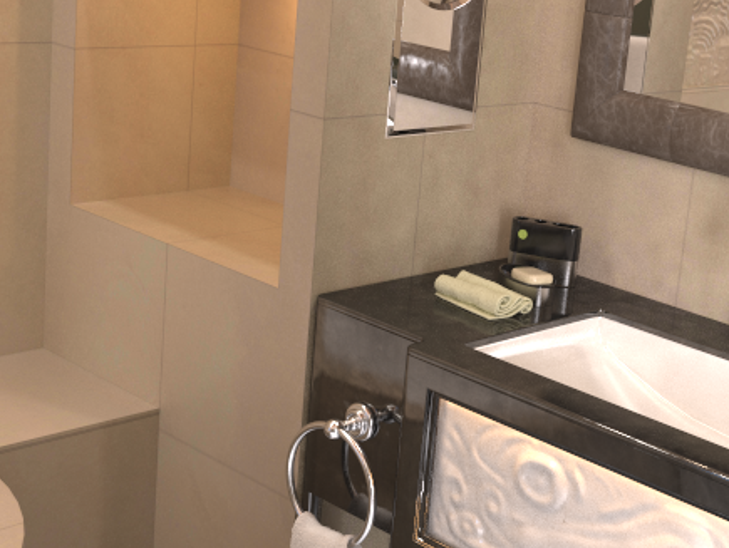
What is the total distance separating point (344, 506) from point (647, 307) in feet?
1.94

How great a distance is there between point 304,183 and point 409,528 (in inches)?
22.1

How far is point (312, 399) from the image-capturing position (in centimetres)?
241

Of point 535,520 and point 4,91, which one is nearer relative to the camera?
point 535,520

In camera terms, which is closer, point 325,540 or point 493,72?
point 325,540

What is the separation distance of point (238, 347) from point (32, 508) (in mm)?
447

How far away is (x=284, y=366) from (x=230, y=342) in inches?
5.5

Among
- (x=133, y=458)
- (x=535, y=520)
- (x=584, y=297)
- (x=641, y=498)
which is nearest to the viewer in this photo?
(x=641, y=498)

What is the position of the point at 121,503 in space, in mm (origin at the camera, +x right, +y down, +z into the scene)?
(-430, 409, 2717)

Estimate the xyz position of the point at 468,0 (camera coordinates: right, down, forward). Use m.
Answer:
(0.17, -0.45, 2.44)

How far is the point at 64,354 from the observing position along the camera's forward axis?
293 cm

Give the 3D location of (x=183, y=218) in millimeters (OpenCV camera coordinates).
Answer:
(-334, -104, 2808)

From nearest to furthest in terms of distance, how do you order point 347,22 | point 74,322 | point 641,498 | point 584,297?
1. point 641,498
2. point 347,22
3. point 584,297
4. point 74,322

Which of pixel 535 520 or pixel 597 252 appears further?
pixel 597 252

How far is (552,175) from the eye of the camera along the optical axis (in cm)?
262

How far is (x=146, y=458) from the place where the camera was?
2.73 m

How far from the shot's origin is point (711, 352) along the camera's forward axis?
2.26 meters

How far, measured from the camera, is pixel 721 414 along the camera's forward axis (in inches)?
88.2

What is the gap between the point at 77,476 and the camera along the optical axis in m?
2.63

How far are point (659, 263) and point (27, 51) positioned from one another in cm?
122

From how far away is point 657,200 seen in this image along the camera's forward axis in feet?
8.06

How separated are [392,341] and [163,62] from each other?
0.93m

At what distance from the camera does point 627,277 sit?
2.52 metres
